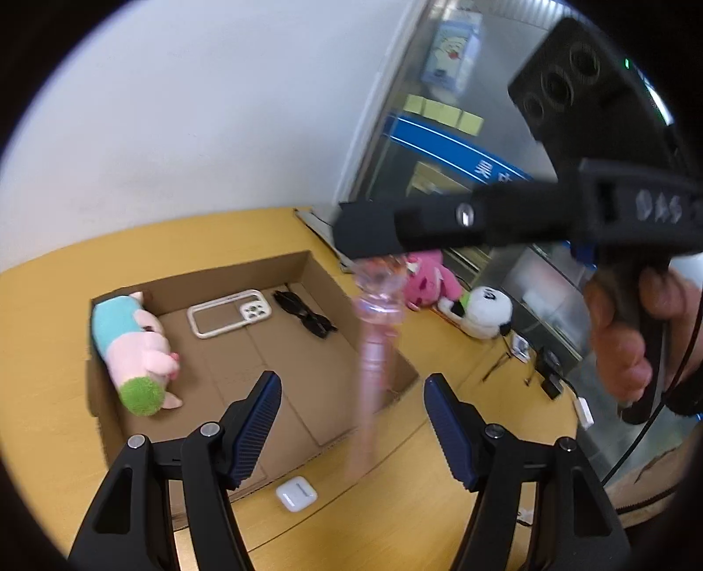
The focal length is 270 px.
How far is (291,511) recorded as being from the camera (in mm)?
265

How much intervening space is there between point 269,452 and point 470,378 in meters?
0.460

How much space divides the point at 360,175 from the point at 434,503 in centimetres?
109.2

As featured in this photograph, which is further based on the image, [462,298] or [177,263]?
[462,298]

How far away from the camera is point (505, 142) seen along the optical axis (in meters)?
0.650

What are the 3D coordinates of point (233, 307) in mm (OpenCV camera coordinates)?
(-227, 10, 484)

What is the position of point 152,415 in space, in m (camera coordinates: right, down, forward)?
(-0.282, 0.160, 0.278)

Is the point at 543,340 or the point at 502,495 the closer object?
the point at 502,495

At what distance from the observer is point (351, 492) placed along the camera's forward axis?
0.311m

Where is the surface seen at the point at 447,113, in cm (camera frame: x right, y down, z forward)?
(34.2, -67.4, 74.7)

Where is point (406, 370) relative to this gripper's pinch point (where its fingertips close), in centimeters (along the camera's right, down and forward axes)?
(9.1, 7.9, 30.8)

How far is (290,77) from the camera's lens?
1.870 feet

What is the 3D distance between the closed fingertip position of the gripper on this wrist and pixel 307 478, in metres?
0.281

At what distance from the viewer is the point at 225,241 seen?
651 mm

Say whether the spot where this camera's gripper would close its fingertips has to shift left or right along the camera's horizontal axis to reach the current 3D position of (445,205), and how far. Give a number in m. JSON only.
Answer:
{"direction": "right", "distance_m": 0.026}

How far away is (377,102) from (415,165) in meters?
0.295

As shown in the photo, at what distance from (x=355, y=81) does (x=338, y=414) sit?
98.9 centimetres

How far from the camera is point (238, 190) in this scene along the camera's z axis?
29.56 inches

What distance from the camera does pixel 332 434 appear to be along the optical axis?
0.369m

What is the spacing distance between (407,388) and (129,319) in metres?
0.446

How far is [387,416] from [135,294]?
0.468 meters

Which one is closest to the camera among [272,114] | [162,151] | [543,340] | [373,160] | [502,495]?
[502,495]

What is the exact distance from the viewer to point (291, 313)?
20.78 inches

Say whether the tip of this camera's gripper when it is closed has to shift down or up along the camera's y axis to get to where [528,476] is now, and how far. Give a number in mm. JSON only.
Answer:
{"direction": "down", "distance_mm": 20}

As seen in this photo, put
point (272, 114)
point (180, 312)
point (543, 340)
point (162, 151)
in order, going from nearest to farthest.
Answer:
point (180, 312), point (162, 151), point (272, 114), point (543, 340)

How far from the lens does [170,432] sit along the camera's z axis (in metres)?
0.275

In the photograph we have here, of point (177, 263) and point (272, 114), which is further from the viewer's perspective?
point (272, 114)
